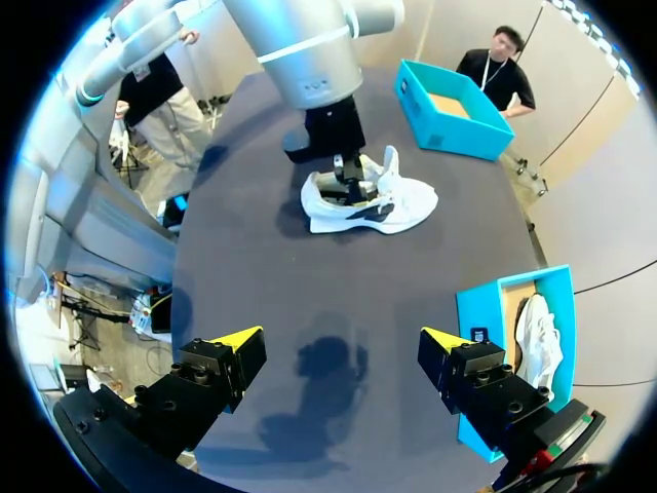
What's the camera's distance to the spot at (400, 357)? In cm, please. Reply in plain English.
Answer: The distance between the lens and the spot at (400, 357) is 37.5 cm.
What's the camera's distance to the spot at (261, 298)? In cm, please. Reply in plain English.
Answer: The distance between the lens and the spot at (261, 298) is 39.9 cm.
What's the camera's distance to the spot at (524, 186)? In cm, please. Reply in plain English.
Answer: The distance between the lens and the spot at (524, 186) is 157.0 cm.
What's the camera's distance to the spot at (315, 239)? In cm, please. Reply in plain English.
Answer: The distance between the lens and the spot at (315, 239) is 44.1 cm.
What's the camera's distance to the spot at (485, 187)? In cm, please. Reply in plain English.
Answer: The distance between the lens and the spot at (485, 187) is 51.8 cm.
